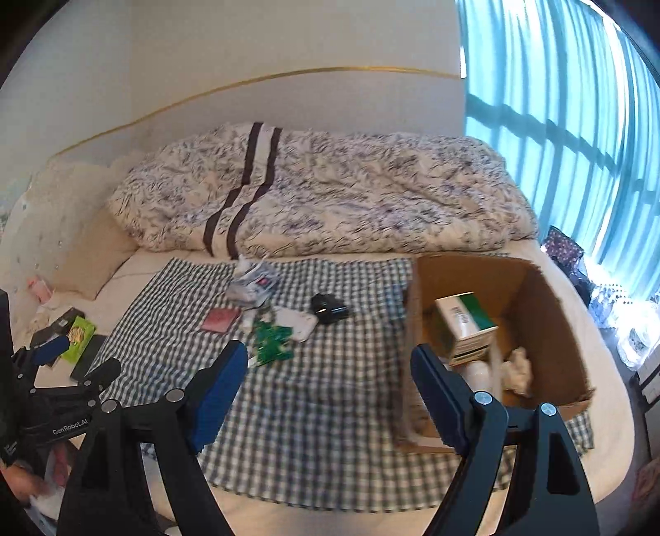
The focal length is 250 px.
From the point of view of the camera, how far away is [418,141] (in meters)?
0.821

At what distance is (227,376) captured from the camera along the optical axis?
9.5 cm

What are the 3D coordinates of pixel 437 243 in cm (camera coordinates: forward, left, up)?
(61.6, -27.7, 8.6)

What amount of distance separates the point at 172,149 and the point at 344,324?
101.7cm

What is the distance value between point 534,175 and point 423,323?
1.564 meters

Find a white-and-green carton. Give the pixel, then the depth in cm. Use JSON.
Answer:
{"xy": [464, 326], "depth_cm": 34.3}

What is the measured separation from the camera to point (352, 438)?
0.304 metres

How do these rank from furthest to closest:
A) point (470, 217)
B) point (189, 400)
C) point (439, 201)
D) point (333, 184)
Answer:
1. point (333, 184)
2. point (439, 201)
3. point (470, 217)
4. point (189, 400)

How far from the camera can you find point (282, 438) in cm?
31.0

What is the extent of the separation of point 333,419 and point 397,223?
49.9 cm

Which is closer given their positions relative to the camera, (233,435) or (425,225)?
(233,435)

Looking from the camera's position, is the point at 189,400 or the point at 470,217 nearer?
the point at 189,400

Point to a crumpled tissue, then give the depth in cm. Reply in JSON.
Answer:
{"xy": [518, 369], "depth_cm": 29.5}

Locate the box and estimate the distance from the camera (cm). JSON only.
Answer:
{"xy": [532, 289], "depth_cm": 33.2}

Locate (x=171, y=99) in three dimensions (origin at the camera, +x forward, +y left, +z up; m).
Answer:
(1.072, 0.993, 1.109)

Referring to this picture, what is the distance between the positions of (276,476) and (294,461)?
1.32 inches

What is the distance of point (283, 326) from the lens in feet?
1.526

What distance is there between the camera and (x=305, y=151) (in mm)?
972

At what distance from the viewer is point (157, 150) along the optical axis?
878 mm

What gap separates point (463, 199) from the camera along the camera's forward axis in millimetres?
659
